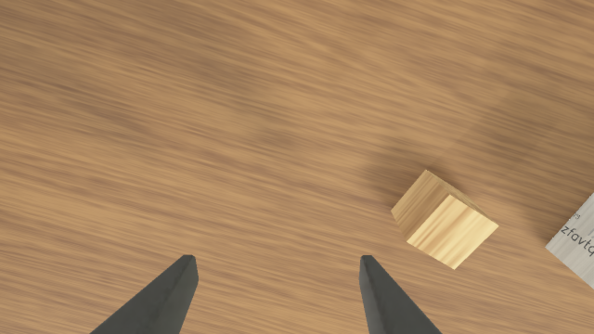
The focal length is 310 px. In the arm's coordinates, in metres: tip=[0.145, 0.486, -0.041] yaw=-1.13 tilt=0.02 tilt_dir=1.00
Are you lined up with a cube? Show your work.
Cube: at (442, 220)
Spot straight below the gripper: (285, 207)
Gap right in the image ~ 0.067 m
Gap up in the image ~ 0.008 m, ignoring height (the point only appears below the landing spot because of the viewpoint)
Image right, in the arm's axes = (cos(yaw), sin(yaw)) = (cos(-1.13), sin(-1.13)) = (0.427, -0.904)
Image up, in the arm's axes = (-sin(yaw), cos(yaw)) = (0.904, 0.427)
Move = gap right * image right + gap up * image up = 0.067 * (0.427, -0.904) + 0.008 * (0.904, 0.427) = (0.036, -0.057) m
Goal = tip + move = (0.145, 0.486) + (0.036, -0.057) = (0.181, 0.429) m
Length of the move = sqrt(0.036**2 + (-0.057)**2) = 0.067 m
Lined up (within 0.02 m)? 0.067 >= 0.02, so no
